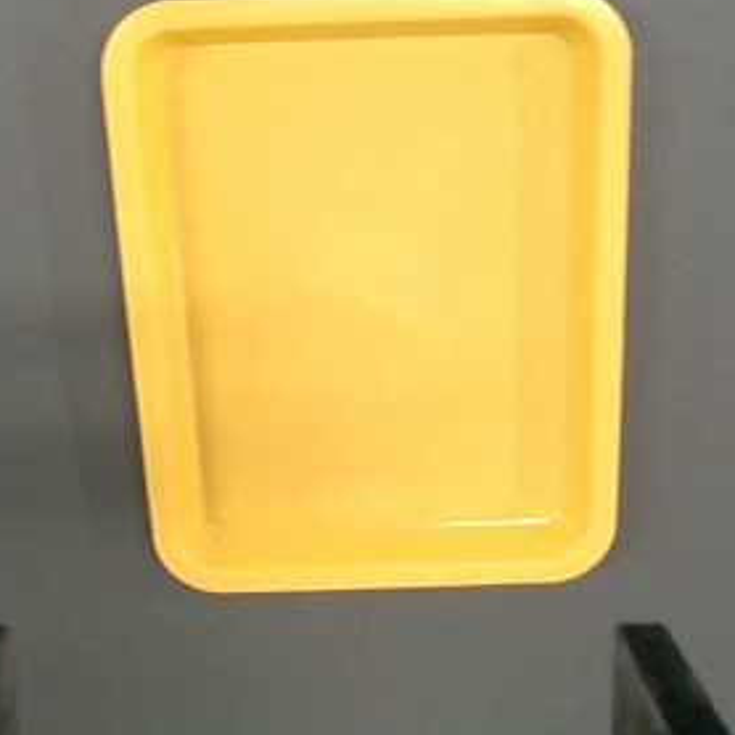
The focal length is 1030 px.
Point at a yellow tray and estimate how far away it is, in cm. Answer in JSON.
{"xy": [374, 183], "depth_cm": 55.7}
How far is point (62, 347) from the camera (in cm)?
58.7
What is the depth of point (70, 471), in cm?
60.9
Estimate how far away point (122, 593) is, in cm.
63.1
